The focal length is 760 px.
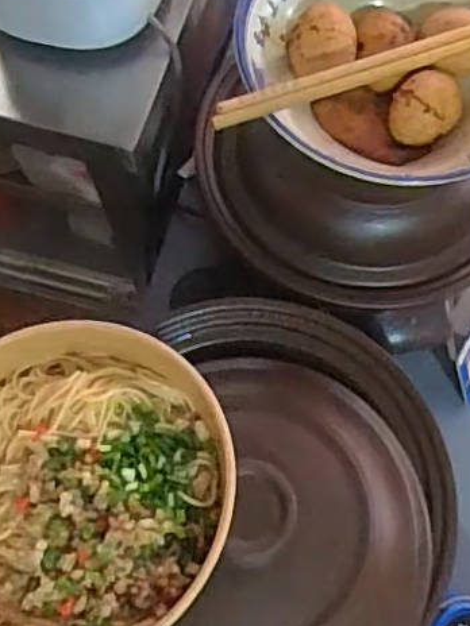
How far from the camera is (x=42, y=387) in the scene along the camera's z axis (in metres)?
0.36

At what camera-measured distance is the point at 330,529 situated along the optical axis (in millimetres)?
429

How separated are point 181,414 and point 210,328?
16.4 cm

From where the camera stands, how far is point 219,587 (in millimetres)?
432

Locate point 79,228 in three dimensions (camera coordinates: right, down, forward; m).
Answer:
(-0.246, -0.134, 1.202)

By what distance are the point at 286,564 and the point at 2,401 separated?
0.592ft

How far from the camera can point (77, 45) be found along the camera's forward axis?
66.3 centimetres

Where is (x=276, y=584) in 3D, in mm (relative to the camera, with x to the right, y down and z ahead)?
(23, 148, 427)

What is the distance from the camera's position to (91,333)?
14.27 inches

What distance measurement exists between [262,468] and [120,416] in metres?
0.11

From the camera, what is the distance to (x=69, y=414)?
1.161ft

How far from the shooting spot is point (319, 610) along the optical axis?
0.42 meters

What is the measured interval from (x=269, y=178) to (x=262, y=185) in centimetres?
1.1

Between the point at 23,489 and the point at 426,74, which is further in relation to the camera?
the point at 426,74

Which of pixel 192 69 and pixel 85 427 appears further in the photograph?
pixel 192 69

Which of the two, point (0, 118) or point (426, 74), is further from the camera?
point (0, 118)

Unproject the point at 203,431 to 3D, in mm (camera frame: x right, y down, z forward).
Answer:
(-15, 56, 369)

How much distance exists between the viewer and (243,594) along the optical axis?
0.43m

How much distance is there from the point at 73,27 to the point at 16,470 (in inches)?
16.88

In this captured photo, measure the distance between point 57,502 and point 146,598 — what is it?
56 millimetres

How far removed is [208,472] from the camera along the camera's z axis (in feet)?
1.17

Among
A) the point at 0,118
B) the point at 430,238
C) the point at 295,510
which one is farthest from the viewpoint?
the point at 0,118

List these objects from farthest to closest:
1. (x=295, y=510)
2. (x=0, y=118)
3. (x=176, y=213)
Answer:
(x=176, y=213), (x=0, y=118), (x=295, y=510)
